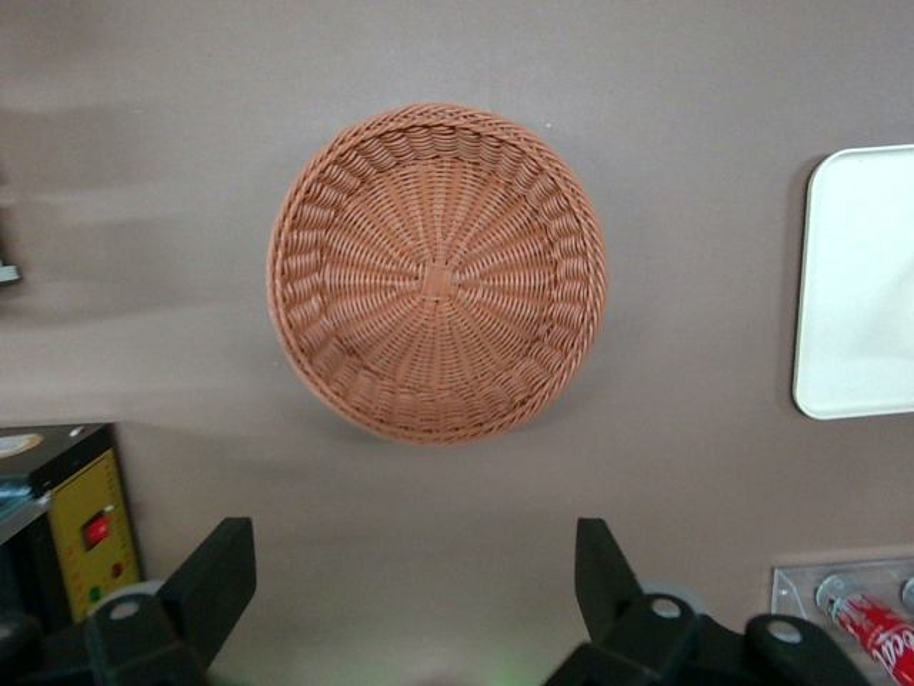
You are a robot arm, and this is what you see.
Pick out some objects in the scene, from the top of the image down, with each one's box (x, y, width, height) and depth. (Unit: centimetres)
round wicker basket: [267, 104, 340, 340]; 51.8 cm
white plastic tray: [794, 146, 120, 273]; 55.7 cm
black and yellow box: [0, 424, 143, 206]; 47.6 cm
red soda bottle: [815, 575, 99, 111]; 52.8 cm

